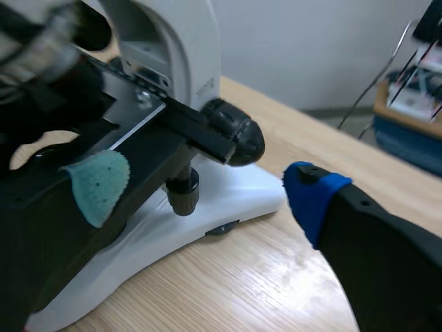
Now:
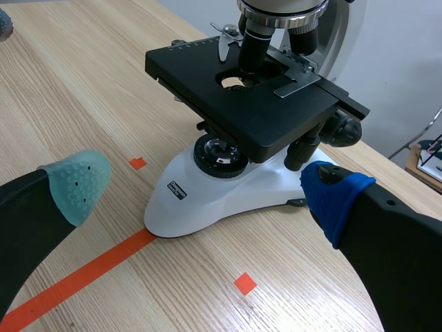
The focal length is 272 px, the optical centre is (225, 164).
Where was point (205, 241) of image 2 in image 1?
[109, 315]
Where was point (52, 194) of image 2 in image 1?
on the gripper
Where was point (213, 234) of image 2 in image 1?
[119, 300]
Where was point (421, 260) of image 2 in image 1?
on the gripper
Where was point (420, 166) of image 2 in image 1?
[389, 105]
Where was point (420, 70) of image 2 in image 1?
out of view
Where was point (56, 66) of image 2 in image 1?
out of view
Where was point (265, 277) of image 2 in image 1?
out of view
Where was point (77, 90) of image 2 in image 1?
out of view
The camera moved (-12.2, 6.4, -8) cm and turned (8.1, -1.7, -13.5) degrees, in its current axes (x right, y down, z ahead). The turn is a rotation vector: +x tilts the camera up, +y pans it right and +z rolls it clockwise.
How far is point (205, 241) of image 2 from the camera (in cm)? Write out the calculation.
In image 1: (109, 315)
Lens distortion: small
Corrected for the turn = (109, 315) rotated by (-8.1, 1.7, 13.5) degrees = (70, 333)
Parallax in x = 70 - 205 = -135 px
Pixels from centre = 70 - 225 = -155 px
Depth = (focal length * move right - pixels from centre * move ahead) / parallax = (272 * (-12.2) - (-155) * (-8)) / (-135) = (-3318.4 - 1240) / (-135) = -4558.4 / (-135) = 33.8 cm
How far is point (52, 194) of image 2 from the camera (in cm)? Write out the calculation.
In image 1: it moves with the camera, so can't triangulate
Estimated depth ≈ 8.7 cm
